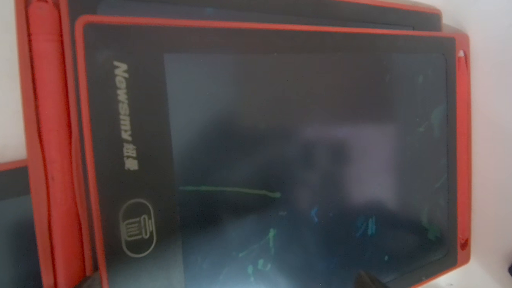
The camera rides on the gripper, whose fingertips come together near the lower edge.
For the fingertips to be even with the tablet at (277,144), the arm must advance 4.7 cm.
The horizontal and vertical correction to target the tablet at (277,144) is 2.3 cm to the right and 2.9 cm up.
